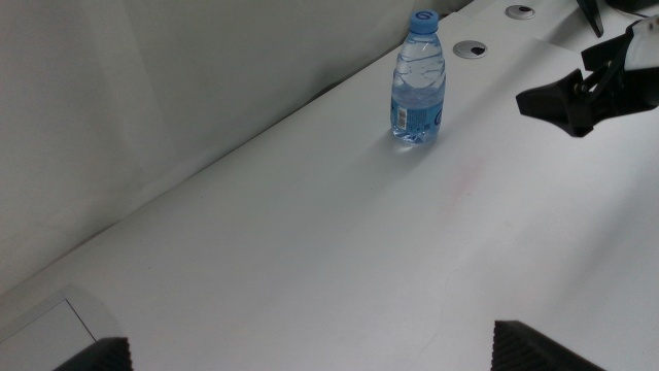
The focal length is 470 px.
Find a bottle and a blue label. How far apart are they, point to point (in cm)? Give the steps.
Bottle: at (419, 75), depth: about 52.6 cm
Blue label: at (419, 120), depth: about 56.5 cm
Difference in the image plane: about 4.5 cm
Depth difference = 56.5 - 52.6 = 3.9 cm
Total distance = sqrt(difference in the image plane^2 + depth difference^2) = sqrt(4.5^2 + 3.9^2) = 6.0 cm
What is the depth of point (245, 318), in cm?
46.0
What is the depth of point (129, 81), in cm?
44.3
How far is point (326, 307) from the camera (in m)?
0.458
